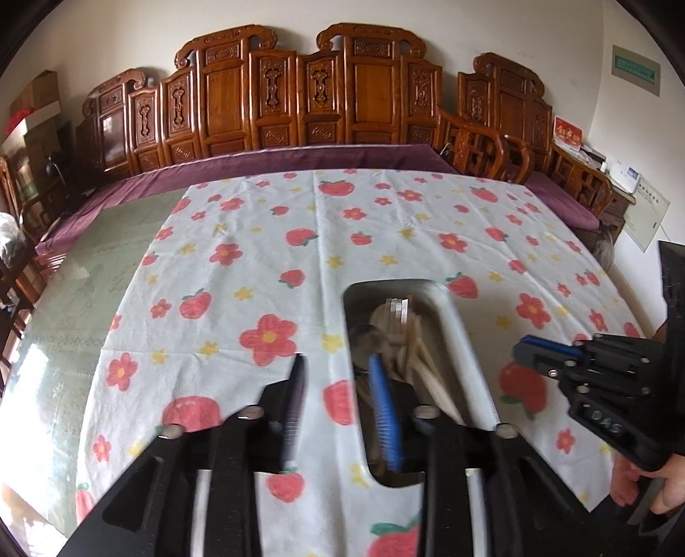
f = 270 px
Q1. From where the camera sits, does the spot at <347, 347> lie nearer than the spot at <163, 240>?
A1. Yes.

Q2. Could you estimate how far the spot at <447, 106> is from the camera? Don't use digits.
A2. Forty-five inches.

Q3. In this picture, how far from the camera is the spot at <375, 464>? Don't use digits.
A3. Eight inches.

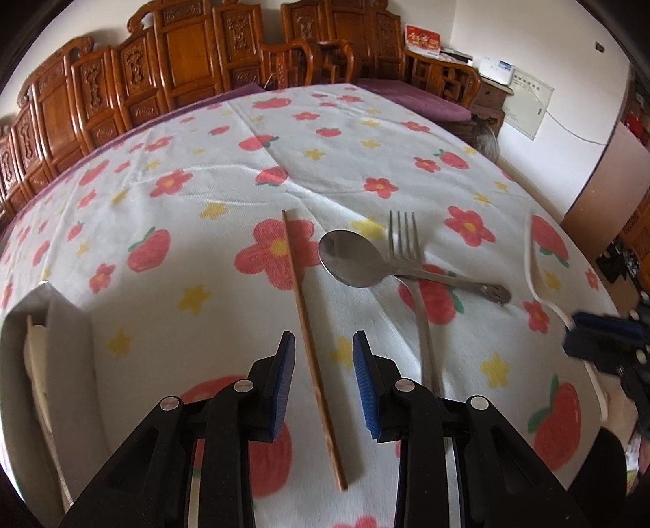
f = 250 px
Q4. From where the camera sits, does the spot at <322, 404> lie nearer than the spot at <127, 243>?
A4. Yes.

Q5. Could you estimate how far the spot at <146, 407> is from the camera? Don't use digits.
A5. Five inches.

Q6. In this picture, how far from the camera is the spot at <187, 93>? Don't use digits.
A6. Thirty inches.

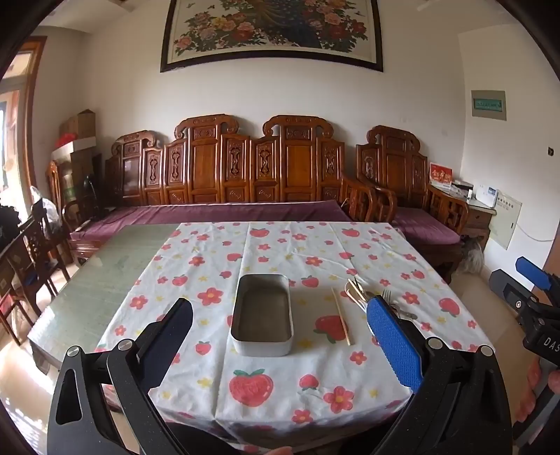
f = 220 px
Q7. From where the camera sits, does the spot at <277, 280> lie nearer than the spot at <312, 382>?
A7. No.

Q8. Could you estimate how far the spot at <97, 236> is from the camera? Don't use digits.
A8. Forty-two inches.

Q9. In this picture, how far from the camera is the spot at <174, 156>? Don't use digits.
A9. Fifty-eight inches.

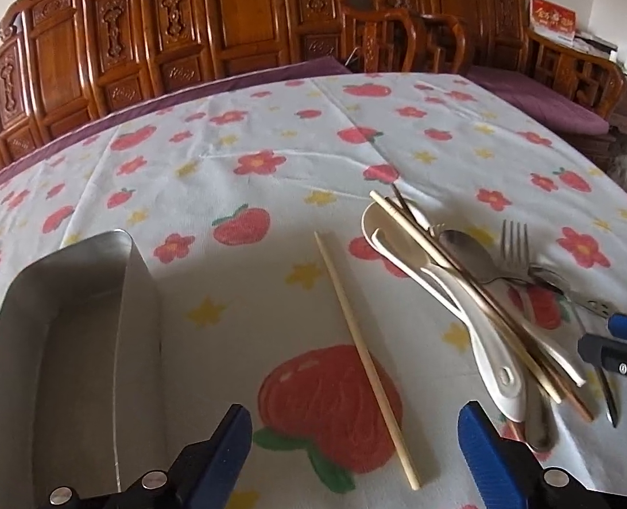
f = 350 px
Q10. From where the camera sits, does the spot at <281, 497> lie nearer than the spot at <283, 120>?
A10. Yes.

Q11. Could you estimate how far the spot at <341, 293> is from the camera? Don't use digits.
A11. Nine inches.

Q12. In this picture, how far from the camera is the spot at <84, 137>? Don't use digits.
A12. Thirty-six inches.

